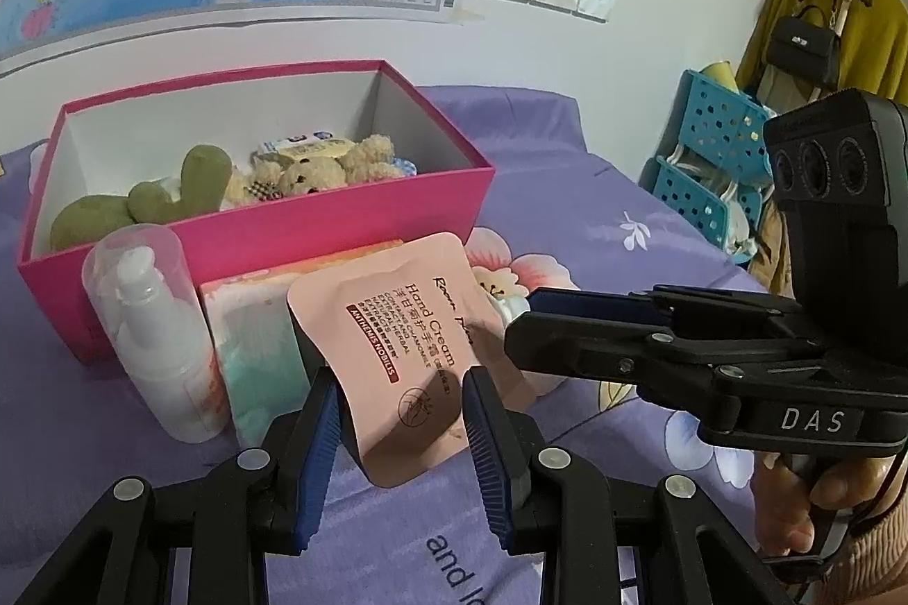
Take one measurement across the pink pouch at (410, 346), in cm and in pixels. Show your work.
Real size ≈ 7.3 cm
Edges: (368, 255), (458, 451)
Apparent size = √((458 − 368)² + (451 − 255)²) = 216 px
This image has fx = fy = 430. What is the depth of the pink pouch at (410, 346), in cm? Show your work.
Distance = focal length × real size / apparent size = 430 × 7.3 / 216 = 14.5 cm
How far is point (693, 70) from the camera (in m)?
0.681
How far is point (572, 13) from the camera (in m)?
0.478
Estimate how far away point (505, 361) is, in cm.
14.6
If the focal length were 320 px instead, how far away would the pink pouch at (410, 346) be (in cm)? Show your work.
Distance = focal length × real size / apparent size = 320 × 7.3 / 216 = 10.8 cm
